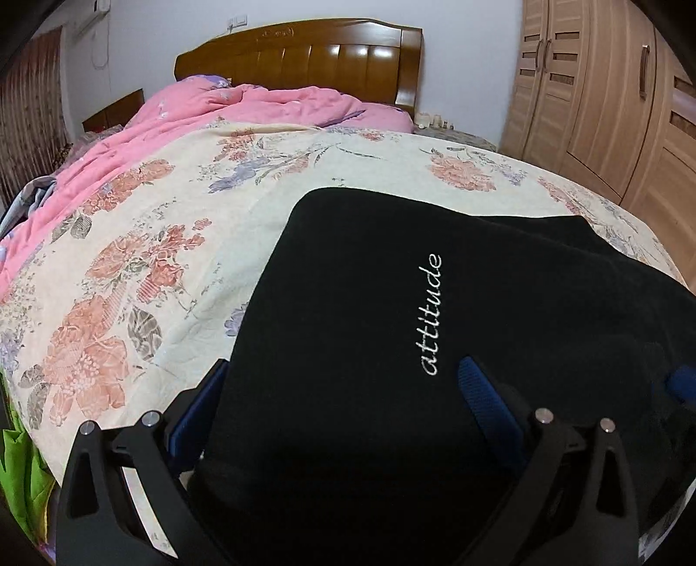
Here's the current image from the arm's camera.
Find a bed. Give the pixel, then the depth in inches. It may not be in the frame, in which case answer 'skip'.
(x=174, y=218), 8 inches

